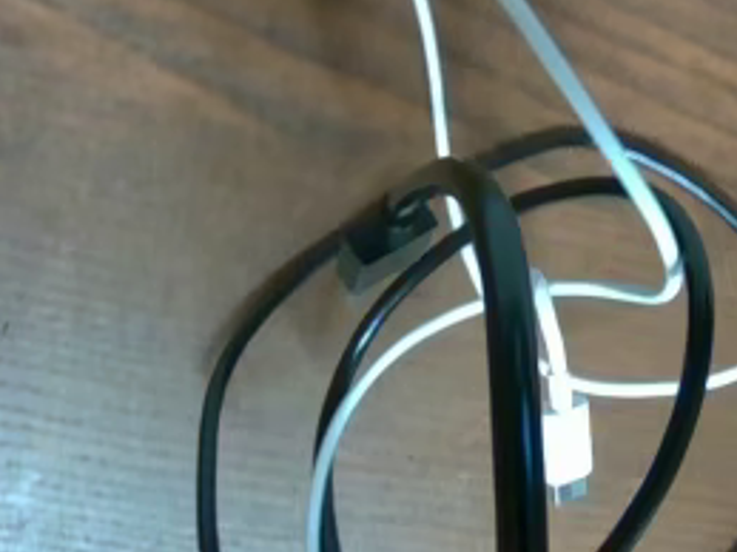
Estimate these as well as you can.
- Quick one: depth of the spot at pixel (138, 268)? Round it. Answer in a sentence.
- From the viewpoint of this photo, the spot at pixel (138, 268) is 24 cm away.
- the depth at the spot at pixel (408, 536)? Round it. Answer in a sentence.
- The spot at pixel (408, 536) appears at a camera distance of 26 cm.
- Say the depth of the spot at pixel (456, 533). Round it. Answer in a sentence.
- From the viewpoint of this photo, the spot at pixel (456, 533) is 26 cm away.
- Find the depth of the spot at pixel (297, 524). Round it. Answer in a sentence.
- The z-distance from the camera to the spot at pixel (297, 524) is 26 cm.
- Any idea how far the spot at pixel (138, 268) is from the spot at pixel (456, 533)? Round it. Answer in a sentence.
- The spot at pixel (138, 268) and the spot at pixel (456, 533) sit about 11 cm from each other.
